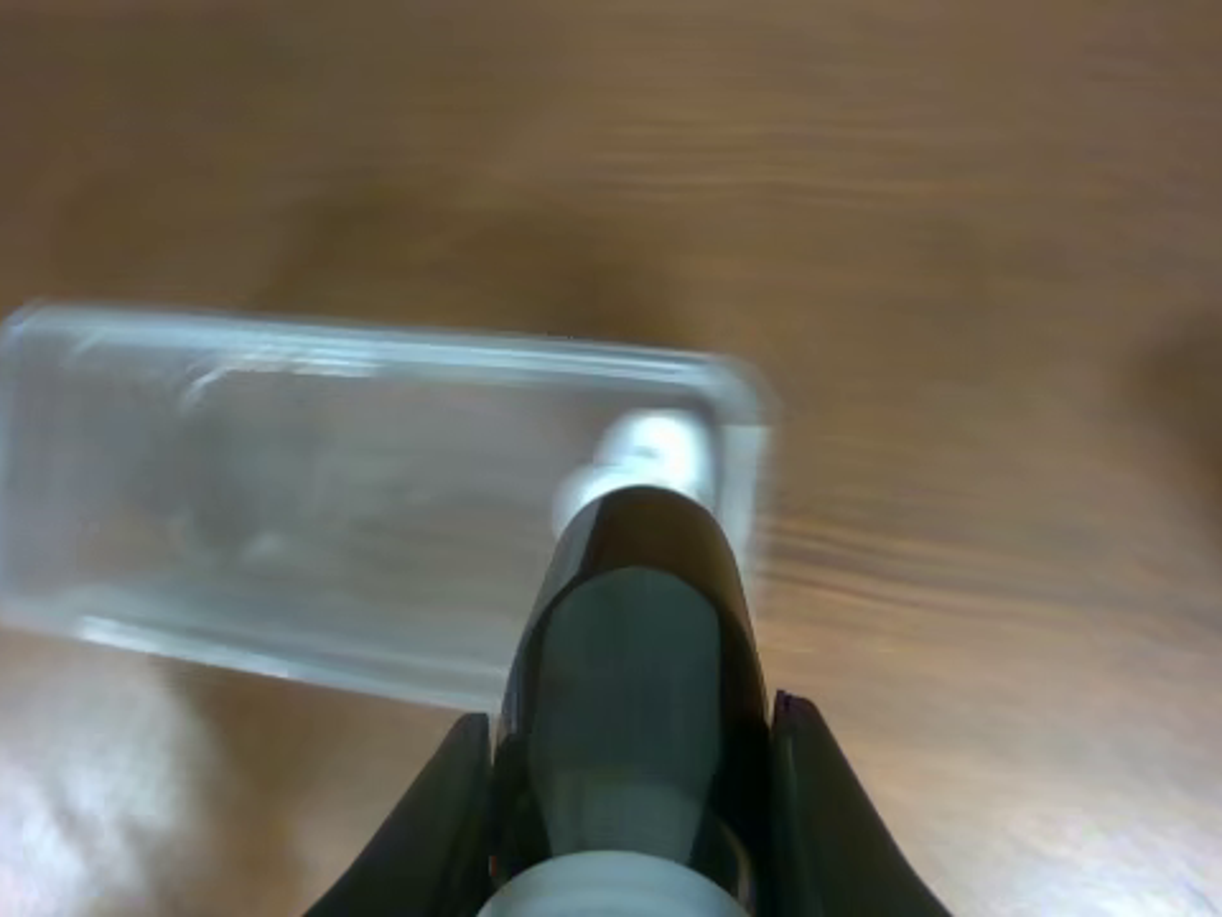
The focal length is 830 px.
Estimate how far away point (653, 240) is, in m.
0.381
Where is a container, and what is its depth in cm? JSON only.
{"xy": [273, 485], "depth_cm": 43.0}
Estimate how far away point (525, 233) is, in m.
0.396
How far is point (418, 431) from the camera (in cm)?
41.0
